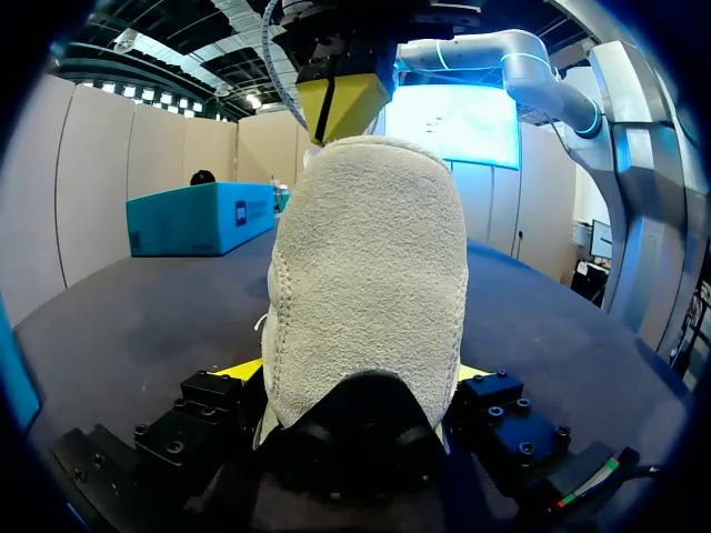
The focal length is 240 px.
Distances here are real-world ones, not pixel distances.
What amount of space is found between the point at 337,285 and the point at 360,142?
0.187 ft

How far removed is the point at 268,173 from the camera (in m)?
2.34

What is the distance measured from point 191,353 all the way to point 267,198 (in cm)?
58.7

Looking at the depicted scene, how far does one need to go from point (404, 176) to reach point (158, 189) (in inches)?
94.01

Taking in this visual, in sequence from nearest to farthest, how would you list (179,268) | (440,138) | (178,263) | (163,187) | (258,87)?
(179,268) < (178,263) < (440,138) < (163,187) < (258,87)

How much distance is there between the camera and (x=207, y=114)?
368.6 cm

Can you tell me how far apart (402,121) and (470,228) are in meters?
1.18

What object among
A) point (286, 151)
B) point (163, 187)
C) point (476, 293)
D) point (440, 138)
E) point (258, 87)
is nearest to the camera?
point (476, 293)

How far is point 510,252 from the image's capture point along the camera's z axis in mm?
2075

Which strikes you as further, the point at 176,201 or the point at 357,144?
the point at 176,201

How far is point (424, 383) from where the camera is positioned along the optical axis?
7.6cm

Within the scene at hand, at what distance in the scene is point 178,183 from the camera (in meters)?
1.72

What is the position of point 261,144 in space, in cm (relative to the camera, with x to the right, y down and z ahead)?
(-104.0, -144.6, 224.8)

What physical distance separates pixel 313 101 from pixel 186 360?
0.19 meters

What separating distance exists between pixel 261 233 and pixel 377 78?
60.1cm

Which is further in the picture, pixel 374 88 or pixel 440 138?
pixel 440 138

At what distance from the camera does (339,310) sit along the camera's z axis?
0.08 meters

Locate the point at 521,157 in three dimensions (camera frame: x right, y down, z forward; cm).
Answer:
(174.2, -118.9, 175.0)

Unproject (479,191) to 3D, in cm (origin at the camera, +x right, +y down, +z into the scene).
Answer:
(120.0, -76.6, 191.3)

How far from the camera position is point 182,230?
0.38 metres

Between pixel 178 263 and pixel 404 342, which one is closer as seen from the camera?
pixel 404 342

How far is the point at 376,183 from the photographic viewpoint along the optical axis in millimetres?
81

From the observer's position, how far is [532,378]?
0.406 ft
